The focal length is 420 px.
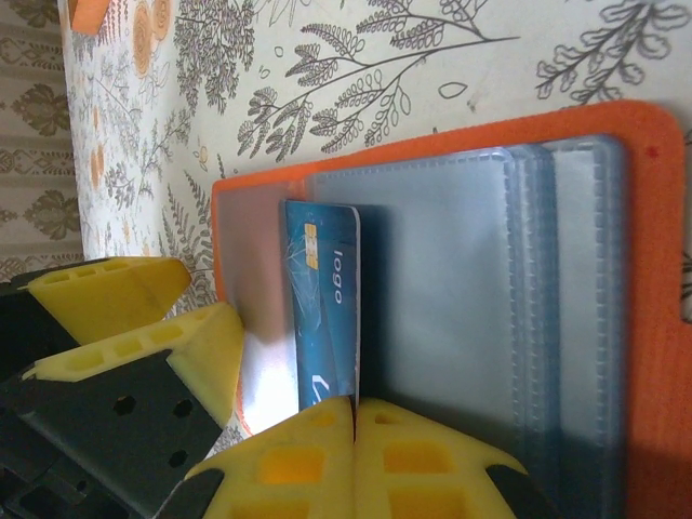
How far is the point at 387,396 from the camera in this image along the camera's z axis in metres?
0.094

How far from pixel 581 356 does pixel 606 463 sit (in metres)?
0.016

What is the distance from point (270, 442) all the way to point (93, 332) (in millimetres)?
156

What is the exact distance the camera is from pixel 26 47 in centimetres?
55.1

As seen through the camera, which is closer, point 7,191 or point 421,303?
point 421,303

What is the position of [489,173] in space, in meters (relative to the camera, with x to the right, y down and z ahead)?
(0.023, -0.014, 0.068)

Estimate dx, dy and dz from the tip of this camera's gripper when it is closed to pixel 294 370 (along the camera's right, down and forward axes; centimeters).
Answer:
(-1.8, 0.0, 4.0)

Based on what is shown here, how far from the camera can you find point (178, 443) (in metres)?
0.131

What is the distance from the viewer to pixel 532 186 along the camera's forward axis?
64 millimetres

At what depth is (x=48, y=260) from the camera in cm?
57.4

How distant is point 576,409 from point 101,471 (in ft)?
0.403

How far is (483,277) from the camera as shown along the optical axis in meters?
0.072

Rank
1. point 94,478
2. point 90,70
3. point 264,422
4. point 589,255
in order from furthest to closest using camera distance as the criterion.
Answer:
point 90,70, point 264,422, point 94,478, point 589,255

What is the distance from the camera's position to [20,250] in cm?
55.4

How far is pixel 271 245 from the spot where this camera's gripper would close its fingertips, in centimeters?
6.2

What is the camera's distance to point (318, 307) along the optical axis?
105 mm

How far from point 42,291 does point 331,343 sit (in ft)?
0.468

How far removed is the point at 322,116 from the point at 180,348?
0.080 metres

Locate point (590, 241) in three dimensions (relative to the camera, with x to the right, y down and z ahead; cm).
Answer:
(3.5, -0.3, 6.1)

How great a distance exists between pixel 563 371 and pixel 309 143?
88mm

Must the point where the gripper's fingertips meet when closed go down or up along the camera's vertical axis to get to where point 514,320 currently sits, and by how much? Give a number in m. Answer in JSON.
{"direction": "up", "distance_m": 0.026}

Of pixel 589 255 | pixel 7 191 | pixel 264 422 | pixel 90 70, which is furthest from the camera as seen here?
pixel 7 191

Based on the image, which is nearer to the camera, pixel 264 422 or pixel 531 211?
pixel 531 211

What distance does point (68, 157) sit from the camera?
0.584 meters

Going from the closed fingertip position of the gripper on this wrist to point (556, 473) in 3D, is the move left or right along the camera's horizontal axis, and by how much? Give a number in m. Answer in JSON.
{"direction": "right", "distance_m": 0.033}

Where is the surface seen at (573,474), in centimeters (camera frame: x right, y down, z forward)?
(3.6, 3.4, 6.6)

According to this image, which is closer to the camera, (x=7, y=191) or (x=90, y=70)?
(x=90, y=70)
